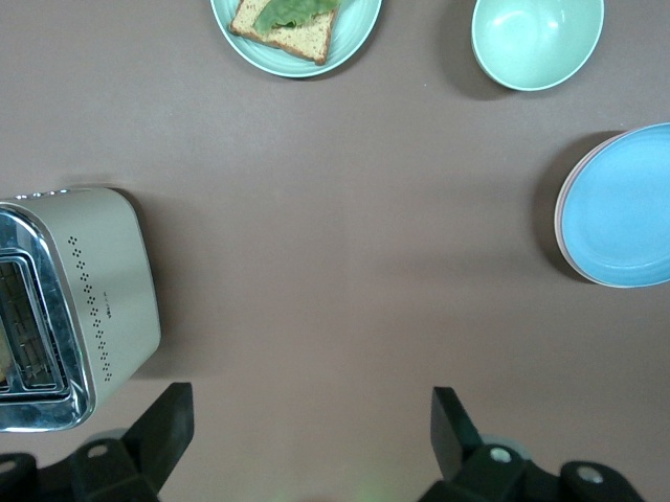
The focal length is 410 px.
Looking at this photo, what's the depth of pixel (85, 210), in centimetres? Roughly 45.0 centimetres.
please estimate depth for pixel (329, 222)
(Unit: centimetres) Approximately 54.0 centimetres.
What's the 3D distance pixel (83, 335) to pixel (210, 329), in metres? I'd say 0.193 metres.
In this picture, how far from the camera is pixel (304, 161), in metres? That's 0.522 metres.
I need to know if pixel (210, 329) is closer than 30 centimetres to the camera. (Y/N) N.
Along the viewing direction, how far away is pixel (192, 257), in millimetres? Close to 563 millimetres.
